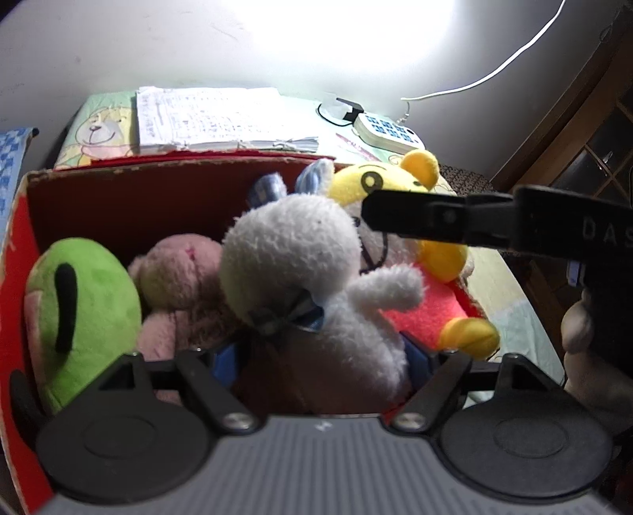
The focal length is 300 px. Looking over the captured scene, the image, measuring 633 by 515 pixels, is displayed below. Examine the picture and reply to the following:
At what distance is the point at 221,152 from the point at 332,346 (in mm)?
152

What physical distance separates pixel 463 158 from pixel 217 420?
132.5 centimetres

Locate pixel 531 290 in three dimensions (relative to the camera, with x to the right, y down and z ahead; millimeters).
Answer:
(1177, 158, 1391)

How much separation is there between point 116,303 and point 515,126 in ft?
4.95

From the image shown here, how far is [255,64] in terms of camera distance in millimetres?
495

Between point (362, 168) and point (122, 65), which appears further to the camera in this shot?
point (122, 65)

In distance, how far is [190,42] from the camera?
0.39 m

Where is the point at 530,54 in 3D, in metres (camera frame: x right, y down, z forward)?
(0.765, -0.781, 0.683)

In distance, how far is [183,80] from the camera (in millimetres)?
449

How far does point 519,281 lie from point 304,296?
5.476 ft

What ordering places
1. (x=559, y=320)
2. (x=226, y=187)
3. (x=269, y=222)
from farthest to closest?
(x=559, y=320)
(x=226, y=187)
(x=269, y=222)

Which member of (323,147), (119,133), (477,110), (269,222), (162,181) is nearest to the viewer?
(269,222)

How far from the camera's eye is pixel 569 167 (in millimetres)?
1092

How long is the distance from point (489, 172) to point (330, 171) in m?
1.46

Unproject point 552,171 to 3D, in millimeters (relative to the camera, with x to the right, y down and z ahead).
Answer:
(1217, -495, 1178)

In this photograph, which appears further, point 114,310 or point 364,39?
point 364,39

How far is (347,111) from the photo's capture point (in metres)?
0.62

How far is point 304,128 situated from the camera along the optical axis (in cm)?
48.8

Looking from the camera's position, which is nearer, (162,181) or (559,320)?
(162,181)

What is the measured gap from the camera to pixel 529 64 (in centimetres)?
72.9

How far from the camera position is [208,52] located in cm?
42.5

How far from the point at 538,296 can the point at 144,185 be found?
5.910ft

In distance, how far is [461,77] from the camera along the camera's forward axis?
2.357 ft
